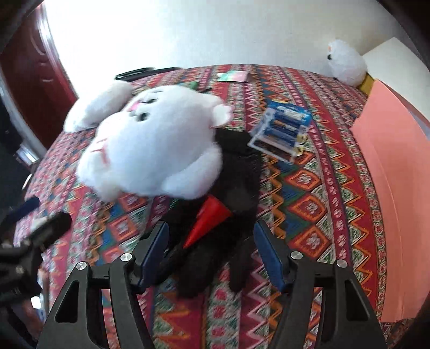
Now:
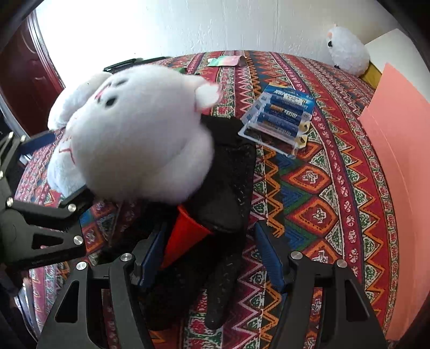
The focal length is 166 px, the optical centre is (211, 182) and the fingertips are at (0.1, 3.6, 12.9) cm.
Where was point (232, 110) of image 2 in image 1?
[243, 124]
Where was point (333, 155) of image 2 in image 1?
[324, 161]
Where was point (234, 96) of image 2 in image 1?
[243, 111]
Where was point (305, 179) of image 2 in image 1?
[301, 180]
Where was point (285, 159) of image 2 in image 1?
[285, 165]
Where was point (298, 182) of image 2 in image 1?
[295, 182]
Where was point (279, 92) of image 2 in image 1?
[281, 108]
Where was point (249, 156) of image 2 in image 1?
[257, 162]
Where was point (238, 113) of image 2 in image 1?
[247, 127]
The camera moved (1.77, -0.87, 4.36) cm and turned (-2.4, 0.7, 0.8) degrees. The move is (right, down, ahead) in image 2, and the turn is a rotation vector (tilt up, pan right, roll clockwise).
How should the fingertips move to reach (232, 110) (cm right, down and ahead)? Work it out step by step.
Match in image 1: (243, 124)
Lens distortion: small
Without the rotation = (243, 124) rotated by (2.4, -0.7, -0.8) degrees = (241, 116)
Disparity in x = 241 - 232 = 9 px, too small to triangulate
Depth ≈ 20.6 cm
Right of the camera ≈ 2.8 cm
Down from the camera ≈ -9.6 cm
From the fingertips = (right, down, depth) - fingertips = (2.8, -9.6, 20.6) - (0.1, 3.6, 12.9) = (2.7, -13.2, 7.7) cm
Between the fingers? no
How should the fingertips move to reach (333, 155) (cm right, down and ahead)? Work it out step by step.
Match in image 1: (324, 161)
Lens distortion: noticeable, but triangulation still works here
Without the rotation = (324, 161) rotated by (2.4, -0.7, -0.8) degrees = (321, 153)
Disparity in x = 321 - 333 = -12 px
Pixels from centre = 321 - 211 = 110 px
Depth = (focal length × move right - pixels from centre × move ahead) / disparity = (166 × 1.77 - 110 × 4.36) / (-12) = (293.82 - 479.6) / (-12) = -185.78 / (-12) = 15.5 cm
Right of the camera ≈ 14.3 cm
Down from the camera ≈ -3.2 cm
From the fingertips = (right, down, depth) - fingertips = (14.3, -3.2, 15.5) - (0.1, 3.6, 12.9) = (14.2, -6.8, 2.6) cm
Between the fingers? no
